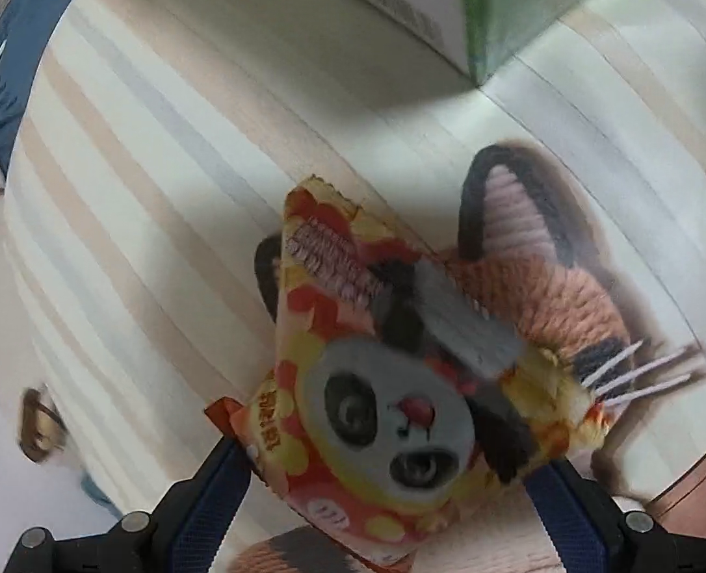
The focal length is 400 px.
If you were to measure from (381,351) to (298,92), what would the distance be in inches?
2.77

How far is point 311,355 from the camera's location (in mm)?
88

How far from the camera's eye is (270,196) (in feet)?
0.344

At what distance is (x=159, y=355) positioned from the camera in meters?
0.124

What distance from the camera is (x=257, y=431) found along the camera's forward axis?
0.093m

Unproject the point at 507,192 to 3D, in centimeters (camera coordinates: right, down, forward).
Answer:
(3.6, -2.3, 8.9)

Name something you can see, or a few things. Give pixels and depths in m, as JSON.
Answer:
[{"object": "striped cat mat", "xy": [155, 181], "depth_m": 0.114}, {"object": "orange panda snack bag", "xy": [382, 408], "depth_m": 0.084}]

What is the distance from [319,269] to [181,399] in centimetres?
7.6

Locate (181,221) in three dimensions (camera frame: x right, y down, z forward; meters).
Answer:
(-0.053, -0.021, 0.114)

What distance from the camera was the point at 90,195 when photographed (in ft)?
0.402

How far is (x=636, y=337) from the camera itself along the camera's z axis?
0.084 m

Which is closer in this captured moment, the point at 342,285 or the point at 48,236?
the point at 342,285

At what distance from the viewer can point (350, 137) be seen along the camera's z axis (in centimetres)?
9.6

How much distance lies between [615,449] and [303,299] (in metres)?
0.095

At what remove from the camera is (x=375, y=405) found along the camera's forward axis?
0.084m

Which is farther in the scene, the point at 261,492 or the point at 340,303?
the point at 261,492

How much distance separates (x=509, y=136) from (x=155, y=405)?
141mm

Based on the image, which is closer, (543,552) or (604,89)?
(604,89)
